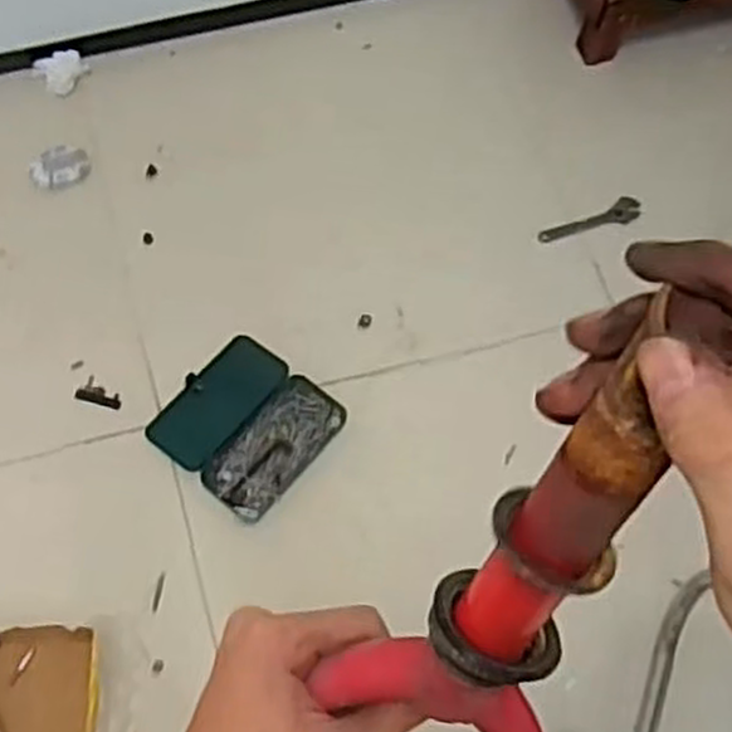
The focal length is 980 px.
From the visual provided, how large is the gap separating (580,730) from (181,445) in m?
0.740

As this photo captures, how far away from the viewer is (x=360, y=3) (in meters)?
2.011

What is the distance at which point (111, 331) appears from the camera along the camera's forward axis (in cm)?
164.9

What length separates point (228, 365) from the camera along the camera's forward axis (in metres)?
1.619

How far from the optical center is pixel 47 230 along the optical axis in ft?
5.659

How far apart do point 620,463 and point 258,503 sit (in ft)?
4.203

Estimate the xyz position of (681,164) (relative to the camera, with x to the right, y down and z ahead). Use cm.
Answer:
(59.3, -38.3, 199.6)

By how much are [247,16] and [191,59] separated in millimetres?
164

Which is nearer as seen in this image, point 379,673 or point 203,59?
point 379,673

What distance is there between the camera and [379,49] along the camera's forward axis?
1.993m

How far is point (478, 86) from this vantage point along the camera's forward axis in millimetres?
2002

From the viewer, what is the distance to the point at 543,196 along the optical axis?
6.612ft

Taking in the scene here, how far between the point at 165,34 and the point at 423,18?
0.510m

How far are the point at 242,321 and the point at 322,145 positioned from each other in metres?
0.469

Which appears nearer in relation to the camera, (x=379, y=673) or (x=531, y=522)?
(x=531, y=522)

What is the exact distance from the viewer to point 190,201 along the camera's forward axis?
71.22 inches

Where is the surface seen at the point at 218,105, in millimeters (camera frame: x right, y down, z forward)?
(-288, -493, 1867)

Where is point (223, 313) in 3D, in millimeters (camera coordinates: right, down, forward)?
(-251, -89, 1674)

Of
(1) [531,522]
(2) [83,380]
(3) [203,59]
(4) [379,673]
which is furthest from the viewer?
(3) [203,59]

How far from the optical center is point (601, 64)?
1.961 meters

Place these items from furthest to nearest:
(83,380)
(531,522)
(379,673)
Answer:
(83,380) → (379,673) → (531,522)

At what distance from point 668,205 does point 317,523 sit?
0.989 metres
